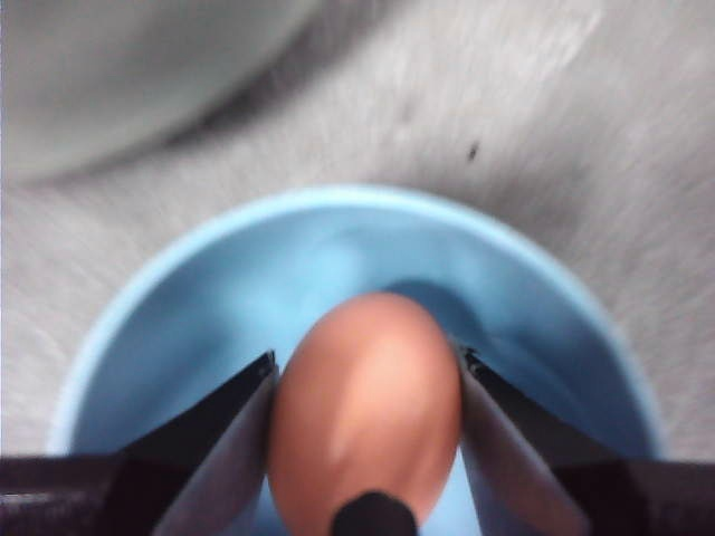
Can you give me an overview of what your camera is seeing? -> My gripper's dark fingers are on either side of a brownish-orange egg, over a round light blue dish. The dish rests on a mottled grey surface, and part of another rounded, greyish object shows in the top left corner. The picture is somewhat blurry.
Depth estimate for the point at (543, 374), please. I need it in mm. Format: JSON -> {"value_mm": 124}
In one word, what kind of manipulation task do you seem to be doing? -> Pick-and-place
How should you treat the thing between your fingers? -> Gently, without squeezing hard or dropping it.
